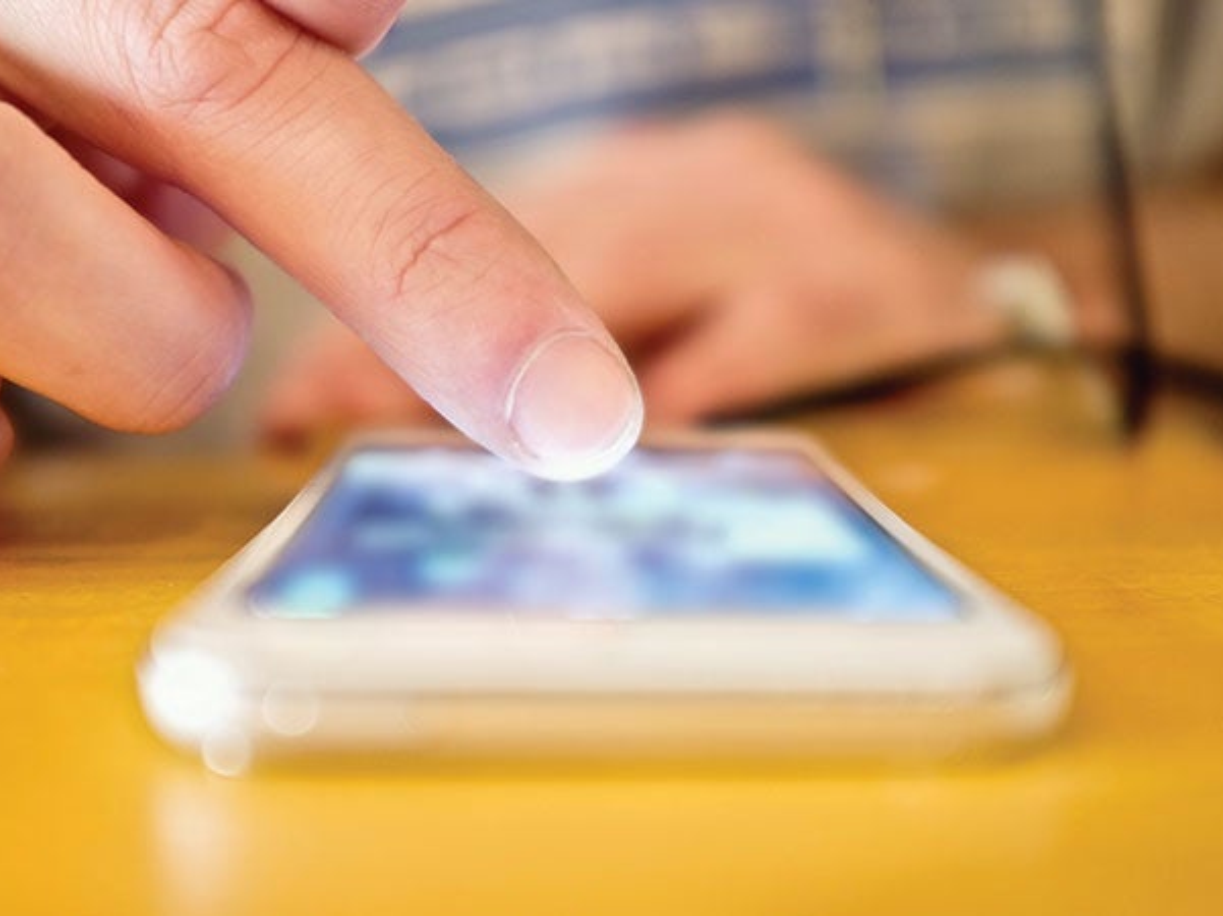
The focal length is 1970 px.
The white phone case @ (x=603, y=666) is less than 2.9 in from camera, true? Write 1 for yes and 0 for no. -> 0
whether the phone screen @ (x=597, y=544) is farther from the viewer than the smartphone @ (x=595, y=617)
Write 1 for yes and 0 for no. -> 1
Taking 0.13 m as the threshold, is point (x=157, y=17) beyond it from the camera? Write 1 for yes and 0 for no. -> 1
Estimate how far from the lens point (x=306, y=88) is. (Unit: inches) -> 7.7
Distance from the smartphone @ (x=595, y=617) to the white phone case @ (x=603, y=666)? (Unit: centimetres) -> 0.9
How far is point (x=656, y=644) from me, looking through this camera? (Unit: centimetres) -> 14.5
